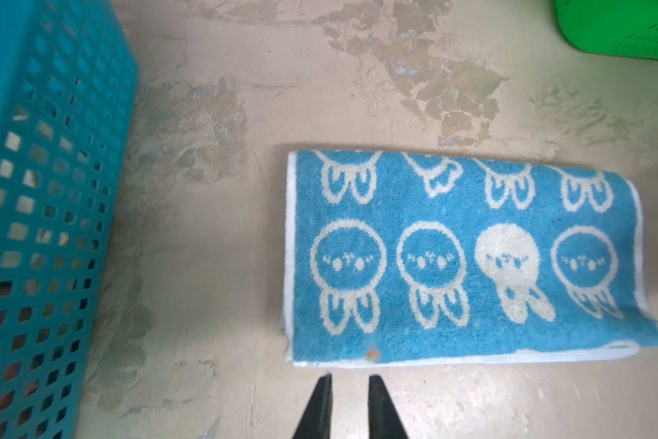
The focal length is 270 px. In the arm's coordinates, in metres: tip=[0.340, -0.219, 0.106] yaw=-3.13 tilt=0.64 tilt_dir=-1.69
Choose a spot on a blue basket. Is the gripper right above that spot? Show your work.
Blue basket: at (62, 69)
Where the gripper would land: (338, 322)
Offset right in the image ≈ -0.134 m
Offset up in the image ≈ 0.120 m
Image right, in the arm's axes = (cos(yaw), sin(yaw)) = (cos(-3.13), sin(-3.13)) = (-1.000, -0.012)
Image up, in the arm's axes = (-sin(yaw), cos(yaw)) = (0.012, -1.000)
Move = offset right × image right + offset up × image up = -0.134 × (-1.000, -0.012) + 0.120 × (0.012, -1.000) = (0.135, -0.118) m
Target = tip + move = (0.340, -0.219) + (0.135, -0.118) = (0.475, -0.337) m
Length of the move = √(0.135² + (-0.118)²) = 0.179 m
Lined up (within 0.02 m)? 0.179 ≥ 0.02, so no
